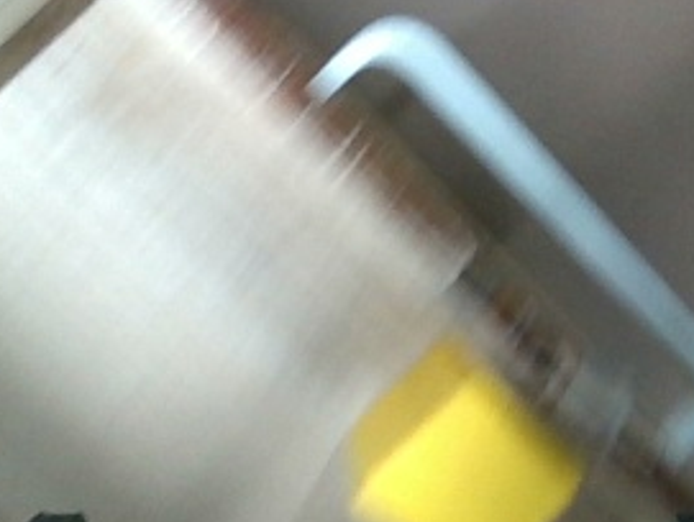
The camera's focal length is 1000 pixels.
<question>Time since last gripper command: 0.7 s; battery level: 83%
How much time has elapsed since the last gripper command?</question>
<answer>0.7 s</answer>
<question>How far does the camera sit from the block at <462, 474>? Roughly is fine.</question>
<answer>about 293 mm</answer>
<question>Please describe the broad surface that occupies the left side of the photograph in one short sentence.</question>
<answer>It is a pale, whitish-beige surface with a brown edge.</answer>
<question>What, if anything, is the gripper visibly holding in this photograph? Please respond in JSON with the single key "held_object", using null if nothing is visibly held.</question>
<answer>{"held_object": null}</answer>
<question>Tell me the distance between the camera and the pale tray floor at <103, 275>. Roughly is fine.</question>
<answer>about 317 mm</answer>
<question>distance from the surface at <592, 328> to the pale tray floor at <103, 275>? Roughly is fine.</question>
<answer>about 240 mm</answer>
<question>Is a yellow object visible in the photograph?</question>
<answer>Yes, a yellow object is visible.</answer>
